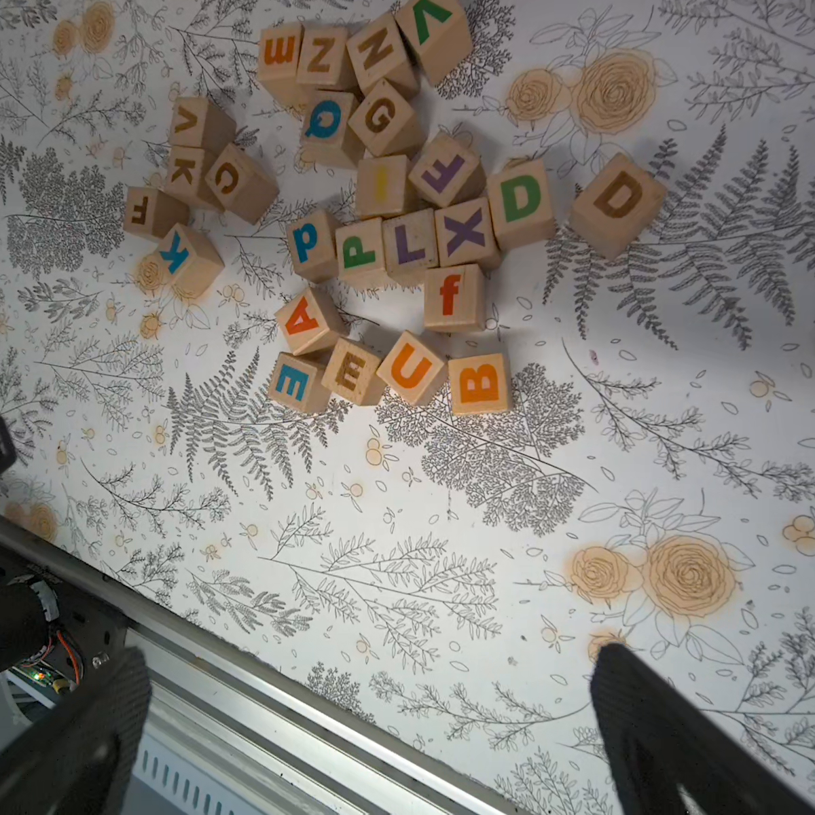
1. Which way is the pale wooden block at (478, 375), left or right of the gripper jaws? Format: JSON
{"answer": "right"}
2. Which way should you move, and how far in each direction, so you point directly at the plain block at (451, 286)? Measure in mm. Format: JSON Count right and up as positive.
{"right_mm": 44, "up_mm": 34}
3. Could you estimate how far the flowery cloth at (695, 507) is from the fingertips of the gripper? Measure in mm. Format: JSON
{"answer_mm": 215}
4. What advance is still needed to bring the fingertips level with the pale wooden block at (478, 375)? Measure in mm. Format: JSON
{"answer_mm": 161}
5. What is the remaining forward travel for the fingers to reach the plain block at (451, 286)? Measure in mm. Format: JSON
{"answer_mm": 185}
